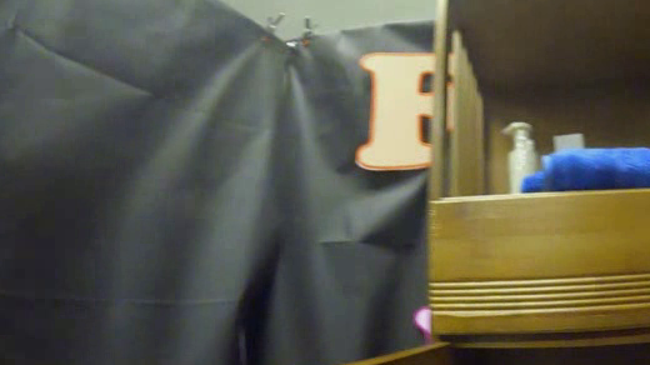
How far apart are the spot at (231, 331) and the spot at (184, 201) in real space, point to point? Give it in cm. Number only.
25

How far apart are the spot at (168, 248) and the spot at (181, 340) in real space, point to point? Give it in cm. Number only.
16

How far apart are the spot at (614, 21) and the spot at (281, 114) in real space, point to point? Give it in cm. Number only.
71

